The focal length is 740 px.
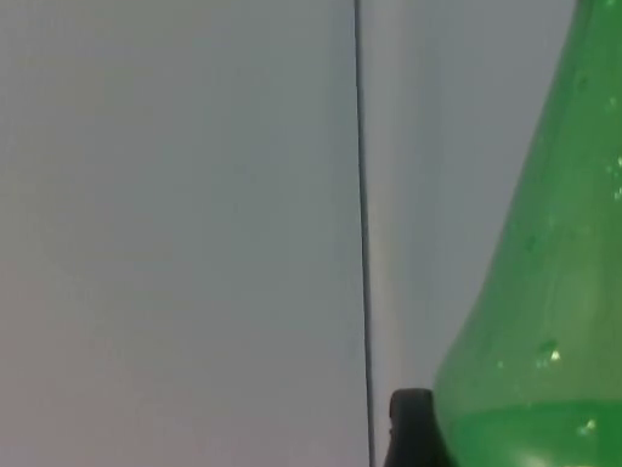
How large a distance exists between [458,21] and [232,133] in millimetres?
105

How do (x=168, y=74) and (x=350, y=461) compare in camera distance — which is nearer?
(x=168, y=74)

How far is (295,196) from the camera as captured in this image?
0.31 m

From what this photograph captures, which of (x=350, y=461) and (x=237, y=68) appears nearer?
(x=237, y=68)

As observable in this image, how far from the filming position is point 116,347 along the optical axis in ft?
0.95

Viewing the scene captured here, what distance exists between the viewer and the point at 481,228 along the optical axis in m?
0.32

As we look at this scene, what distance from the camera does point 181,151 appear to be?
0.960 feet

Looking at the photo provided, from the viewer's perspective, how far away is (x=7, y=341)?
0.28 metres

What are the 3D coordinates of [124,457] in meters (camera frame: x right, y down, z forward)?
(-0.075, 0.090, 0.301)

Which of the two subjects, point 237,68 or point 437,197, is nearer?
point 237,68

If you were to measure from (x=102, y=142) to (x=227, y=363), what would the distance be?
10.1 centimetres

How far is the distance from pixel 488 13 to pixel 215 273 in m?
0.16

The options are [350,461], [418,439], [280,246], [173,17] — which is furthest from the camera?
[350,461]

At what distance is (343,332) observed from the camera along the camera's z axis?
315 millimetres

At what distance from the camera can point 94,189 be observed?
0.29 m

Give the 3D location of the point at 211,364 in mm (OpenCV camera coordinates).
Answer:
(-40, 53, 304)

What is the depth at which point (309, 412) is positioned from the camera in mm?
319

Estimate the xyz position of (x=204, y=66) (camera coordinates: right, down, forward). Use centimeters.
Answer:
(-4.1, -6.5, 29.0)

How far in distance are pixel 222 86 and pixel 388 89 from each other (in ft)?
0.23

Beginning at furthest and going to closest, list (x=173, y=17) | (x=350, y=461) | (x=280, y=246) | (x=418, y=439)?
(x=350, y=461) → (x=280, y=246) → (x=173, y=17) → (x=418, y=439)

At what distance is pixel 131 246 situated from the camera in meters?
0.29

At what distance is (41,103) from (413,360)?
184mm
